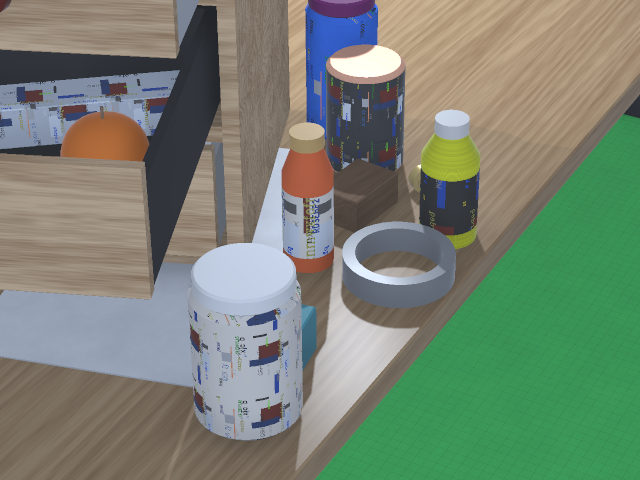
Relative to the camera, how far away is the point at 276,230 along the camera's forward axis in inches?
59.76

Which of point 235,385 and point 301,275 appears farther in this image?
point 301,275

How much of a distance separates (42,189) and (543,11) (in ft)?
2.96

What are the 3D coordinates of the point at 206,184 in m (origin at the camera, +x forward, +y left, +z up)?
(1.412, 0.096, 0.047)

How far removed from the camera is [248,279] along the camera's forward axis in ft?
4.01

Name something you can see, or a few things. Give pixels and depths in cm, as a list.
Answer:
- block (363, 194): 150.8 cm
- bottle (308, 200): 141.9 cm

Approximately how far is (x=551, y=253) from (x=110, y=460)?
1.47 meters

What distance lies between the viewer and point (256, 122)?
148.4 centimetres

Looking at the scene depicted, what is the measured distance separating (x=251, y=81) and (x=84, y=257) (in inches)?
12.79

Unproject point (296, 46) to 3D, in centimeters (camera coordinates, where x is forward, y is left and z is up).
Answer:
(182.7, 2.6, 21.1)

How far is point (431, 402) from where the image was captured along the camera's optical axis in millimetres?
2318

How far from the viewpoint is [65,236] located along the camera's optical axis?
1163 millimetres

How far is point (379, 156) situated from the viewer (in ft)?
5.16

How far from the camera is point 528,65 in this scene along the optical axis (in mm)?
1786

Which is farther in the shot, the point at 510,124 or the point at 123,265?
the point at 510,124

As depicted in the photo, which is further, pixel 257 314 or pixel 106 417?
pixel 106 417

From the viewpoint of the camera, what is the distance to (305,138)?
4.586 ft

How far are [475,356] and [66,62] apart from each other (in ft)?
3.68
